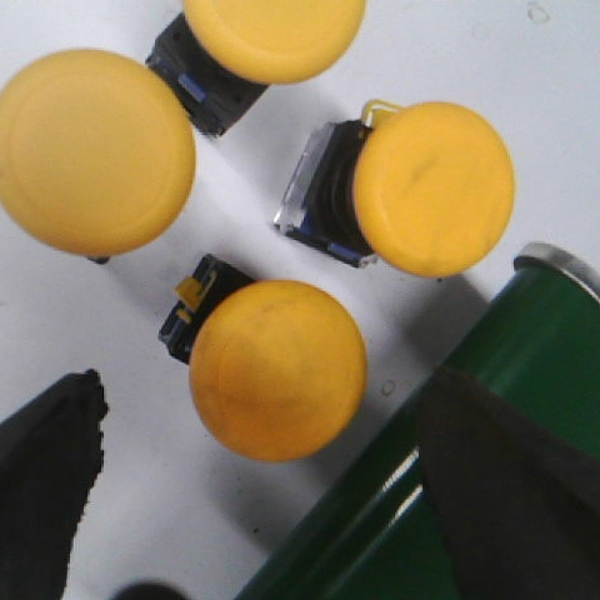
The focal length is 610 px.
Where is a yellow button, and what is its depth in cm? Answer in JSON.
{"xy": [90, 138], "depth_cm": 11.4}
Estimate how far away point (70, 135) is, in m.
0.113
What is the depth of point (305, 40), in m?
0.123
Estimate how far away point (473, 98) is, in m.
0.215
